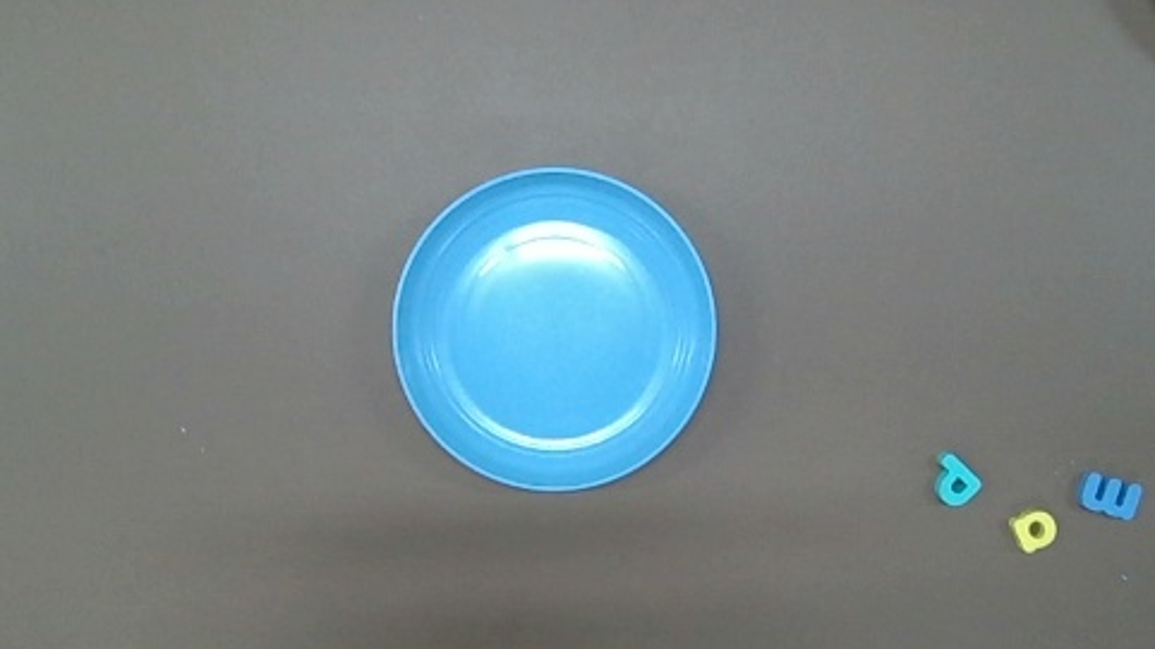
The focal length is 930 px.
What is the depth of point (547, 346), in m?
0.584
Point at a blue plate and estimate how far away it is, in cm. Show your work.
Position in the image: (554, 319)
Opposite edges: (394, 329), (715, 329)
Size in the image = 715 − 394 = 321 px
True size ≈ 19.6 cm
Depth = focal length × true size / size in the image = 930 × 19.6 / 321 = 56.8 cm
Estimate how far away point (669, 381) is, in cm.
57.9
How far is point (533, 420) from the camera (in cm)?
58.6
